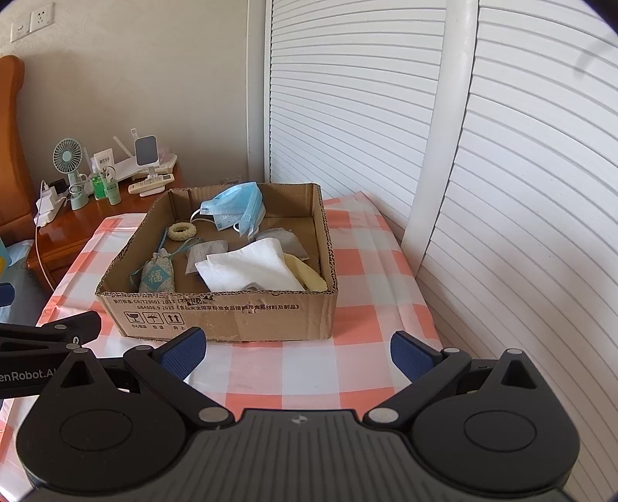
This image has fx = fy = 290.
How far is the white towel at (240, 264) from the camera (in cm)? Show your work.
Actual size ≈ 10.8 cm
Endpoints: (195, 265), (285, 264)
Size in the image = √((285 − 195)² + (265 − 264)²) = 90 px
Distance = focal length × actual size / size in the image = 290 × 10.8 / 90 = 34.8 cm
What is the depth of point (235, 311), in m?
0.27
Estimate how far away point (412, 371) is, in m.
0.11
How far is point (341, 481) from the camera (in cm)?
3.8
